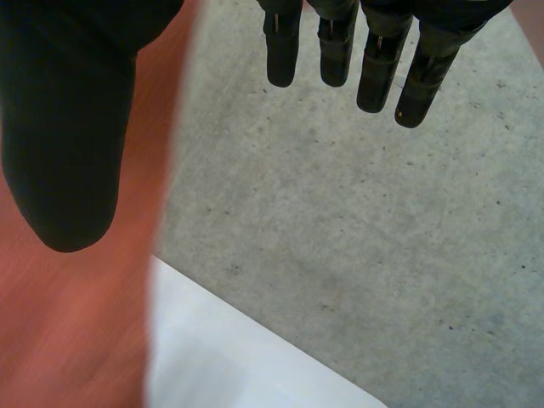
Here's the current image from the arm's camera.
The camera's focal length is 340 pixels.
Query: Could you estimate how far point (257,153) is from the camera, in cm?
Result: ~68.9cm
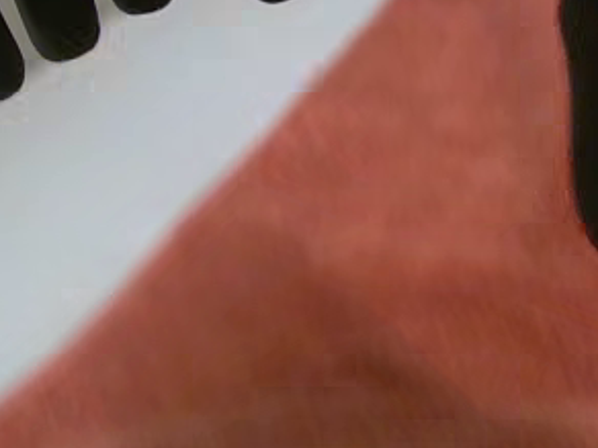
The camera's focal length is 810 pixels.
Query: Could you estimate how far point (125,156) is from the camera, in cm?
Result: ~48.1cm
